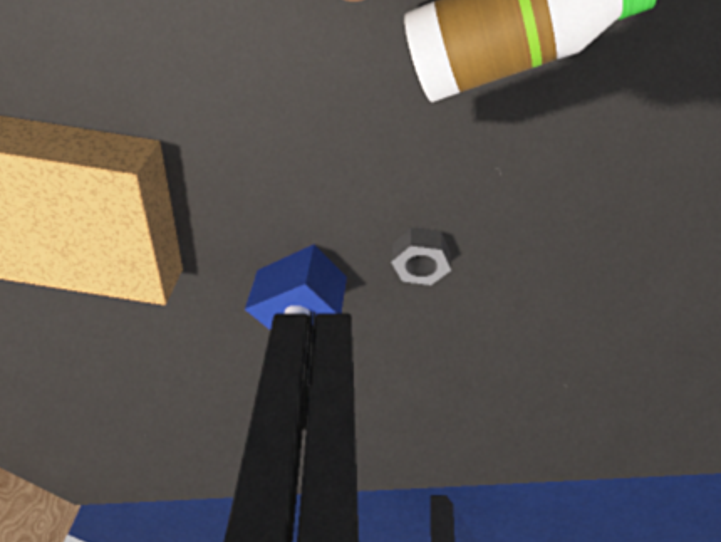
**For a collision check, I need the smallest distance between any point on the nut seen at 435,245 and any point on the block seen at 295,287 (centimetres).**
around 5.1 cm

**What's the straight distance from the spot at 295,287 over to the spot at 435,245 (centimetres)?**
around 10.7 cm

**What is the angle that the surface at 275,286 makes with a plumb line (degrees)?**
around 1°

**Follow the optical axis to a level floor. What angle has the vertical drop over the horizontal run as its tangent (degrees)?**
around 42°

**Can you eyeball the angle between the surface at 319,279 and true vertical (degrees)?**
around 0°

